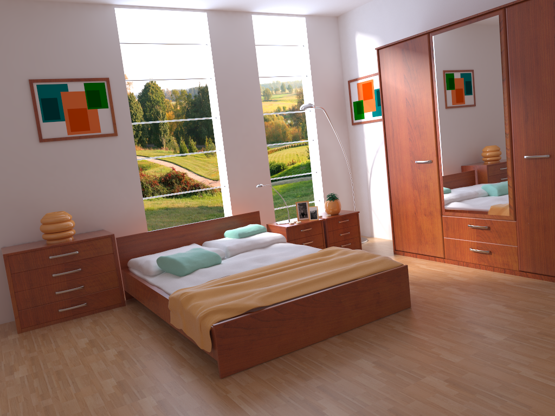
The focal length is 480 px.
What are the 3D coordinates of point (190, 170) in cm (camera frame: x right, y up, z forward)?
(-125, 53, 690)

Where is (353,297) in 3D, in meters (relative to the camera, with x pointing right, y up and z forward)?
(0.47, -0.55, 2.99)

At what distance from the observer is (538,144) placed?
3367 millimetres

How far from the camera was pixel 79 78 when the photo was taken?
4.15 meters

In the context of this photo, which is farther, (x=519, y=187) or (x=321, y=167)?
(x=321, y=167)

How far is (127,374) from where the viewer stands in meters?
2.72

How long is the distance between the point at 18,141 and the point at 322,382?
10.4ft

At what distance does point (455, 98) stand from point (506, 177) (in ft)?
2.50

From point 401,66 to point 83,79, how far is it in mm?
2799

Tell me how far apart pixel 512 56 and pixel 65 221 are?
11.9 ft

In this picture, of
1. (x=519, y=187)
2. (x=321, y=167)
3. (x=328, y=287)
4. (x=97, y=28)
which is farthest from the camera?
(x=321, y=167)

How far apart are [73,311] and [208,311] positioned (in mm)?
1756

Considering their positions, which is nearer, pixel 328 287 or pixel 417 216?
pixel 328 287

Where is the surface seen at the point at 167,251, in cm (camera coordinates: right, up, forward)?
(-97, -38, 421)

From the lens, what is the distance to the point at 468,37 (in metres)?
3.69

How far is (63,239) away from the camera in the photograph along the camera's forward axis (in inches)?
152

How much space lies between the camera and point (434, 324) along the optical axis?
2936 millimetres

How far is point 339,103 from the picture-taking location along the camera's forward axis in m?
5.66

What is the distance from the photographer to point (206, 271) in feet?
11.8

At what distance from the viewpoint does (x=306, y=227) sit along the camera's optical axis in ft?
15.2

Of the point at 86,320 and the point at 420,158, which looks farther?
the point at 420,158

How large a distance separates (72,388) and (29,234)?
1.85 metres

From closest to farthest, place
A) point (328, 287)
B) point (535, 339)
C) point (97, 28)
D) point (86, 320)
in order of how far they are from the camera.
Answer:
point (535, 339) → point (328, 287) → point (86, 320) → point (97, 28)
